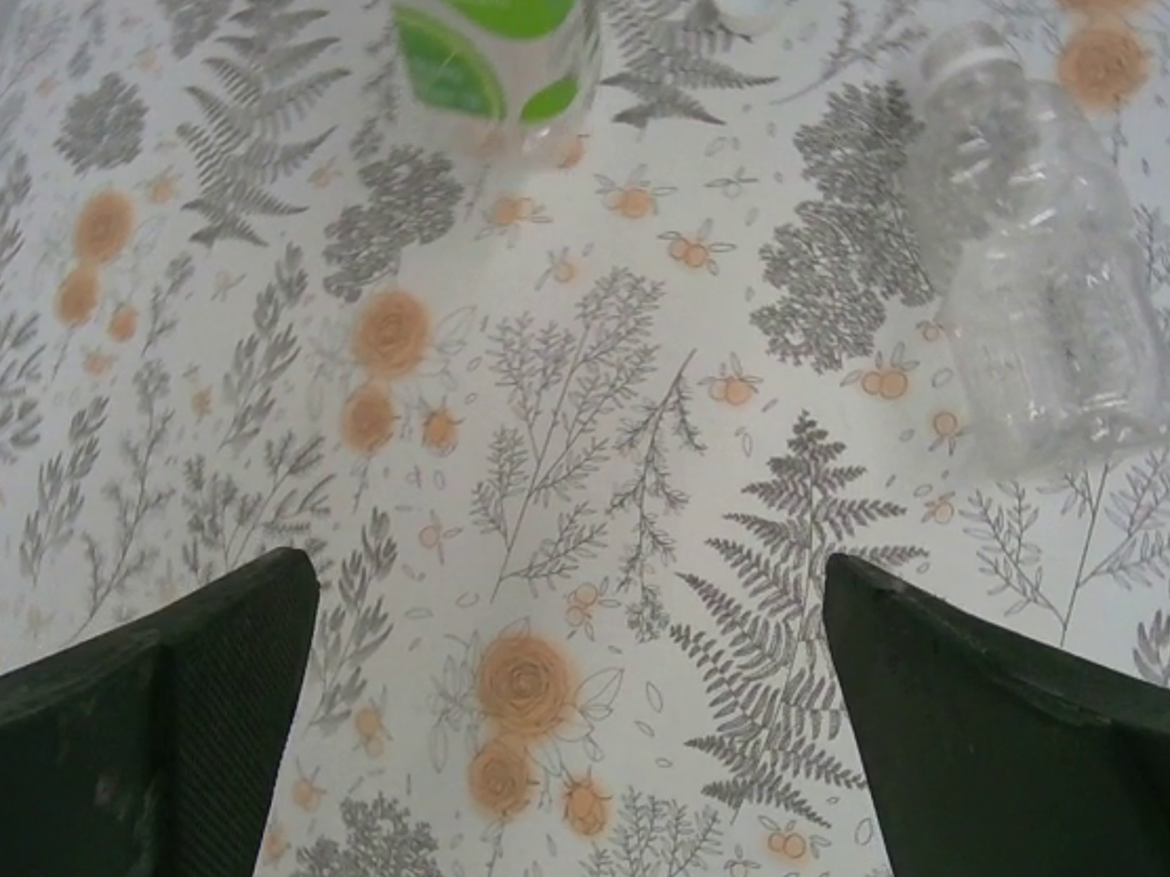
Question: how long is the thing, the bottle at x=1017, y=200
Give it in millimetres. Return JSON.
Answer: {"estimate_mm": 161}

